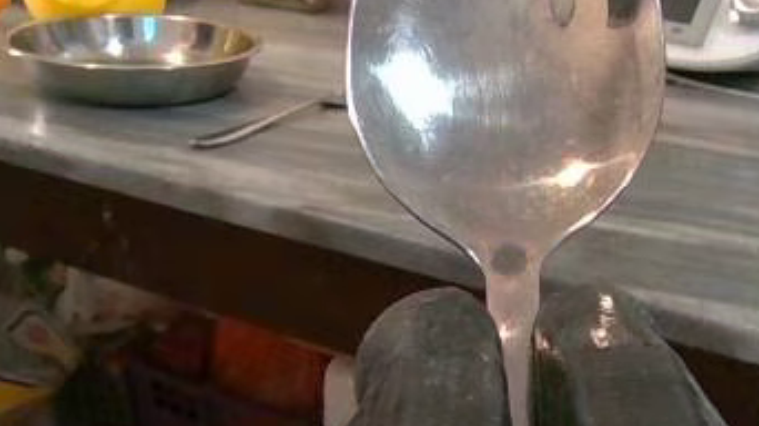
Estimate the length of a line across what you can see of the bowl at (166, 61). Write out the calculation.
Physical span ≈ 13.2 cm
Edge pixels: (25, 61), (247, 61)
Apparent span = 247 − 25 = 222 px
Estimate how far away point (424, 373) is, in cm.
7.5
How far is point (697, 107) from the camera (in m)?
0.68
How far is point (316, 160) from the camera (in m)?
0.51
